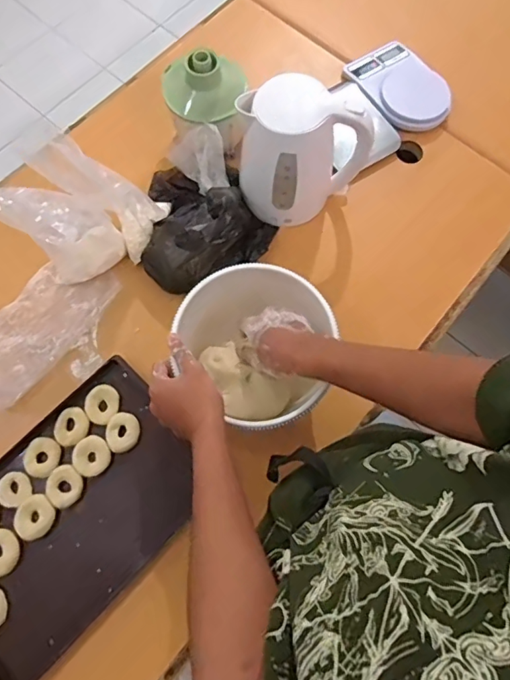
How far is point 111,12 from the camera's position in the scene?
5.964ft

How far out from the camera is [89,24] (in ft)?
6.000

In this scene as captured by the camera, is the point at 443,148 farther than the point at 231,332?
Yes

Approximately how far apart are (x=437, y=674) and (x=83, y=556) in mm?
565

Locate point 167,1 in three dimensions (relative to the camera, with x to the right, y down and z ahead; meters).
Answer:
(-0.346, -1.345, 1.792)

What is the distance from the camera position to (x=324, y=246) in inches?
32.08

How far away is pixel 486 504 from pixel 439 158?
65.8cm

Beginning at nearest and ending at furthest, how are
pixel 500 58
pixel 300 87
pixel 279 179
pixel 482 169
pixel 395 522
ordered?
pixel 395 522 < pixel 300 87 < pixel 279 179 < pixel 482 169 < pixel 500 58

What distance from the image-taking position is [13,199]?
568 millimetres

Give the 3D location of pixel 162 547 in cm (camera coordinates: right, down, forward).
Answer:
(-12.8, 28.3, 70.8)

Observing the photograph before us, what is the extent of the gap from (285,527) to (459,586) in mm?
232

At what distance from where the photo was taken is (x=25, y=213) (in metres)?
0.570

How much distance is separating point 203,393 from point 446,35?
1.054 meters

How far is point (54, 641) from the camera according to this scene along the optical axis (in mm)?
668

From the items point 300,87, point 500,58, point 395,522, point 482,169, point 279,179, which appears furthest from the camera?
point 500,58

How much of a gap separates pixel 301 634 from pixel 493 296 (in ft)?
5.029

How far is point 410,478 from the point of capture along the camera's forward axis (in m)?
0.414

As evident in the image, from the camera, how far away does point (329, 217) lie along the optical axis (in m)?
0.812

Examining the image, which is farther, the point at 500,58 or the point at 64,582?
the point at 500,58

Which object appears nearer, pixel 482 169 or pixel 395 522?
pixel 395 522

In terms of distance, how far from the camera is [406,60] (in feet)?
2.770

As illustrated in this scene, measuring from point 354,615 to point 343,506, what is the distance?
10.3 cm

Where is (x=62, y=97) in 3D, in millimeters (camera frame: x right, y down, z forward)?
(-694, -878, 1671)
